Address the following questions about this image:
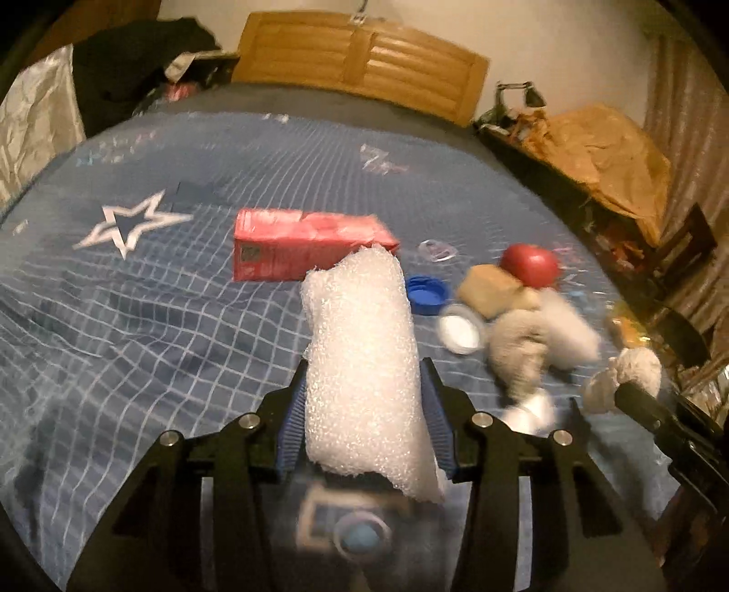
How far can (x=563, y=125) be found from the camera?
1074 mm

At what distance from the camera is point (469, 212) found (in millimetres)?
415

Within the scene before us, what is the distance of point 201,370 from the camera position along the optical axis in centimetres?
13.7

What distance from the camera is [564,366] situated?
0.669ft

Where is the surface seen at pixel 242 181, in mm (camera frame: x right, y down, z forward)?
(-165, -159, 319)

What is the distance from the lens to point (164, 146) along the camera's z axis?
1.208ft

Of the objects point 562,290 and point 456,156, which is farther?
point 456,156

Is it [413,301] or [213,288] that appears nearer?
[213,288]

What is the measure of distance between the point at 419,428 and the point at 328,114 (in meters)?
0.940

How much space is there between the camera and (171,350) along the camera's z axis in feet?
0.448

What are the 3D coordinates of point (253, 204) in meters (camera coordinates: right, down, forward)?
(-0.129, -0.109, 0.285)

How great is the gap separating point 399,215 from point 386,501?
31.3 cm

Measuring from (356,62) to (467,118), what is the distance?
72.6 cm

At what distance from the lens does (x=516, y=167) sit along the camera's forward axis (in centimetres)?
104.0

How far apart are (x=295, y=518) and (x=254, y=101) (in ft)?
3.763

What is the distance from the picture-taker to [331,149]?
487 mm

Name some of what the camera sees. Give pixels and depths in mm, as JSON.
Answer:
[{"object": "bed", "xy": [137, 319], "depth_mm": 141}, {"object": "white lid", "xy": [459, 329], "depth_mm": 216}, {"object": "blue bottle cap", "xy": [426, 295], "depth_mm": 224}, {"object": "red carton", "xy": [306, 242], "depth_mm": 200}]

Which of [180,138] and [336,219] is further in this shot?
[180,138]
